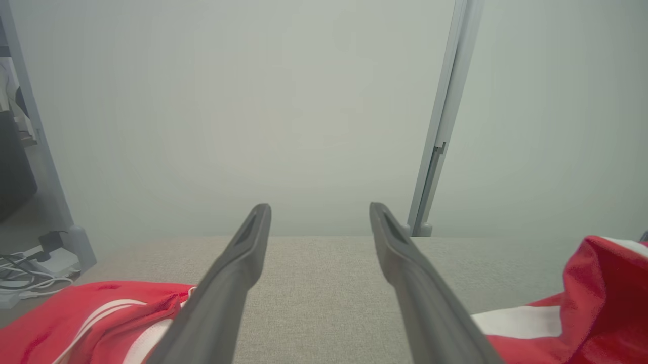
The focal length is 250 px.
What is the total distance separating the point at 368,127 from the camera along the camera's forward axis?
0.65 meters

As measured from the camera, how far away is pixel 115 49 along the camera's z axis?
0.51 meters

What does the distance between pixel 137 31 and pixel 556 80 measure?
3.393ft

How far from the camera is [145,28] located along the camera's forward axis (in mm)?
503

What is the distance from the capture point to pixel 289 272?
356mm

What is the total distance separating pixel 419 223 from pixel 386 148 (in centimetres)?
28.7

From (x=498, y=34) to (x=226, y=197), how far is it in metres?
0.81

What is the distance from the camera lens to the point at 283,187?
683mm

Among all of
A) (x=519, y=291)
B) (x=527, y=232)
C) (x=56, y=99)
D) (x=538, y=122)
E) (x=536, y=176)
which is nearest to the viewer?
(x=519, y=291)

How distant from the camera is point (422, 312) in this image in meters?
0.06

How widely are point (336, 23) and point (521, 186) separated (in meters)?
0.73

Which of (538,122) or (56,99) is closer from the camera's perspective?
(56,99)

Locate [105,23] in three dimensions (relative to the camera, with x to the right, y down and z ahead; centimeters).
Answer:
(-45.3, -35.3, 48.9)

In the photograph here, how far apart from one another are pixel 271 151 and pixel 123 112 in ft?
1.14

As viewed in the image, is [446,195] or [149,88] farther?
[446,195]

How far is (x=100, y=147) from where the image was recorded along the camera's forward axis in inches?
22.98

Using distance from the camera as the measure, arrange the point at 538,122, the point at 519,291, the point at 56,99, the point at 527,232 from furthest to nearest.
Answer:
the point at 527,232 → the point at 538,122 → the point at 56,99 → the point at 519,291

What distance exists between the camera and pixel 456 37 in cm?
58.8

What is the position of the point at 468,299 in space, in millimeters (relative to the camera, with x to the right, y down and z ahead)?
(188, 140, 319)

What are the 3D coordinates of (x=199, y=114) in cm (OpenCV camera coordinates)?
(-29.4, -18.7, 58.4)

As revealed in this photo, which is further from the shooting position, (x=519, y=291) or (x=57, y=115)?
(x=57, y=115)

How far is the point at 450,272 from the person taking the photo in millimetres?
374

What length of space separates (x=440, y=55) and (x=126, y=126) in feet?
2.54
